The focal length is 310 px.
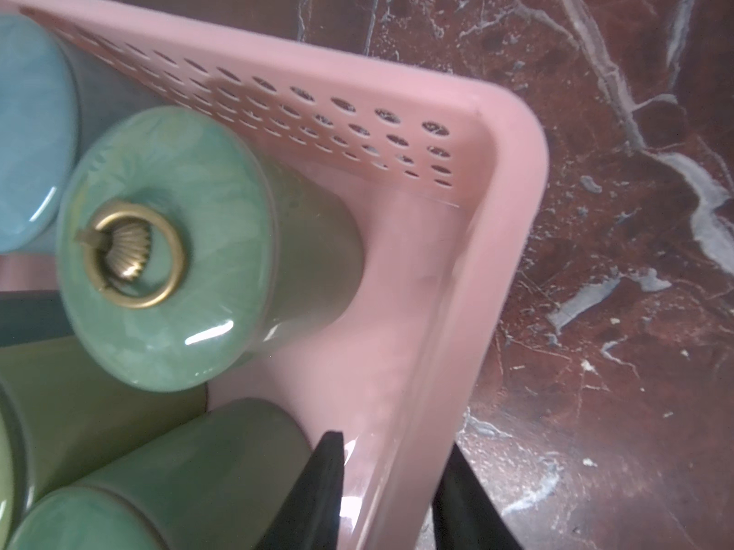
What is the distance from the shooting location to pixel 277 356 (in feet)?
0.58

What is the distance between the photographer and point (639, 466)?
0.13m

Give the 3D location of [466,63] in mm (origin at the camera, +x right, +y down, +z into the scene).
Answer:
(50, -98, 150)

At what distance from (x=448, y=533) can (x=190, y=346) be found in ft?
0.24

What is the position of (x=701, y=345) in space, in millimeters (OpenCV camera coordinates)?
(140, 27, 121)

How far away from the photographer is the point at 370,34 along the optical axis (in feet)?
0.54

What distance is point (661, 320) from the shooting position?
12.5cm

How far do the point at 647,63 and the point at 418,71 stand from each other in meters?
0.13

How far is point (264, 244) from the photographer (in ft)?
0.26

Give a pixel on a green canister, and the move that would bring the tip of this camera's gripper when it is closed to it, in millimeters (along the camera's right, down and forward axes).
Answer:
[191, 475], offset (-73, 22, 27)

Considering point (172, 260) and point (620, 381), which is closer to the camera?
point (172, 260)

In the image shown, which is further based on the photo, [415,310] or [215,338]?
[415,310]

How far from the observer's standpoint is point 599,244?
0.13 meters

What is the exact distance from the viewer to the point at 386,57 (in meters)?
0.16

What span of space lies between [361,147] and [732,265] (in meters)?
0.16

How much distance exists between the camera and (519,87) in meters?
0.14

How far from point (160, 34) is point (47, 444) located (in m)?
0.14
